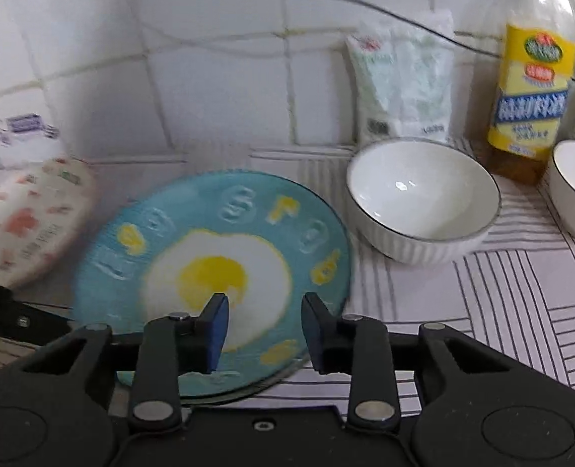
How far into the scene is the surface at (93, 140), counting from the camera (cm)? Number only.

42

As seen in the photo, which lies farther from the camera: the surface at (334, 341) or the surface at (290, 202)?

surface at (290, 202)

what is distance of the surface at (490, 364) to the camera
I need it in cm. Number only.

7

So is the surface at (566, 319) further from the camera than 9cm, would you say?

yes

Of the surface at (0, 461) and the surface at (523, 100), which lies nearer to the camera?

surface at (0, 461)

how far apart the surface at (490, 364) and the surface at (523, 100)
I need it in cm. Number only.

32

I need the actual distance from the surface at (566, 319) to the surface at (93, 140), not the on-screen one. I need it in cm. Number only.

54

